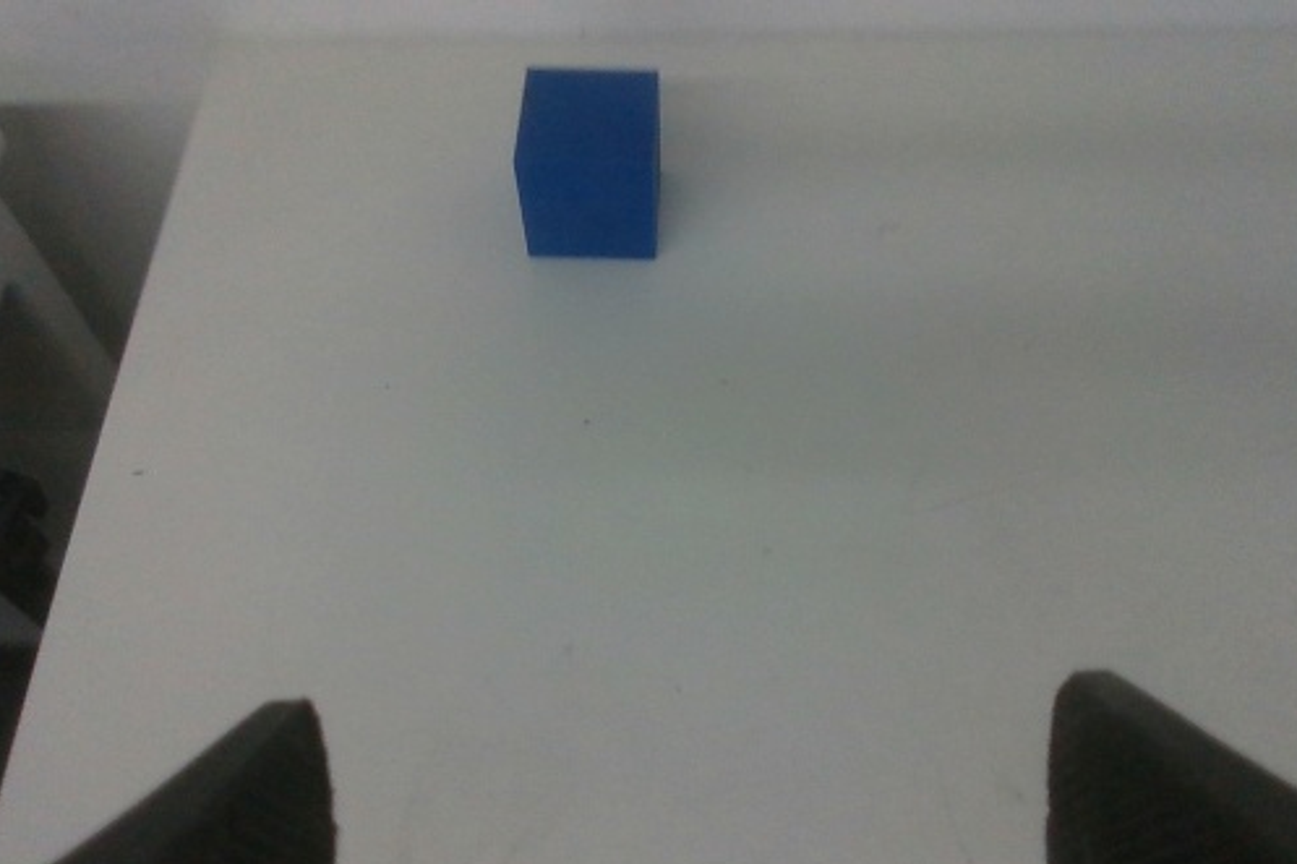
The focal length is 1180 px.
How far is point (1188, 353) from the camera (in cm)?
44.4
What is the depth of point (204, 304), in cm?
46.8
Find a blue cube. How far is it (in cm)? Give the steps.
Pixel: (591, 118)
Endpoints: (587, 71), (587, 257)
Apparent size = 257 - 71 = 186 px
True size: about 7.0 cm
Depth = focal length * true size / apparent size = 1180 * 7.0 / 186 = 44.4 cm
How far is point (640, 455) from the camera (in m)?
0.425
